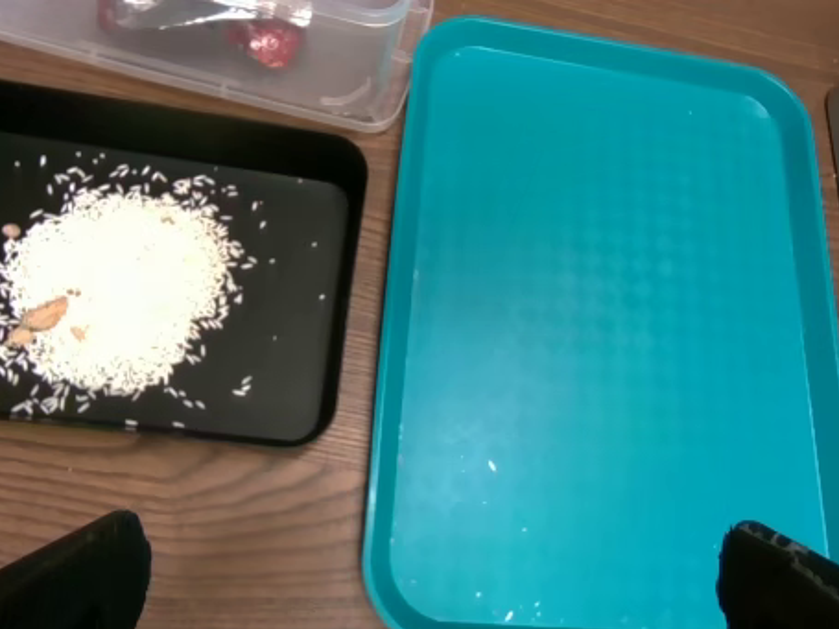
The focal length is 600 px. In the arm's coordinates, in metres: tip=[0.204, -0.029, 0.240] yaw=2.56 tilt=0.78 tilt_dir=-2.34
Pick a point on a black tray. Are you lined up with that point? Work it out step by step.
Black tray: at (277, 344)
Where the gripper would land if lowered straight down: (353, 530)
Gap right in the picture ≈ -0.050 m
Gap up in the picture ≈ 0.103 m
Picture right, in the arm's axes = (cos(yaw), sin(yaw)) = (cos(2.56), sin(2.56)) = (-0.836, 0.549)
Picture up, in the arm's axes = (-sin(yaw), cos(yaw)) = (-0.549, -0.836)
Move = gap right * picture right + gap up * picture up = -0.050 * (-0.836, 0.549) + 0.103 * (-0.549, -0.836) = (-0.015, -0.114) m
Goal = tip + move = (0.204, -0.029) + (-0.015, -0.114) = (0.189, -0.143) m
Length of the move = sqrt((-0.015)^2 + (-0.114)^2) = 0.115 m
Lined up (within 0.02 m)? 0.115 >= 0.02, so no
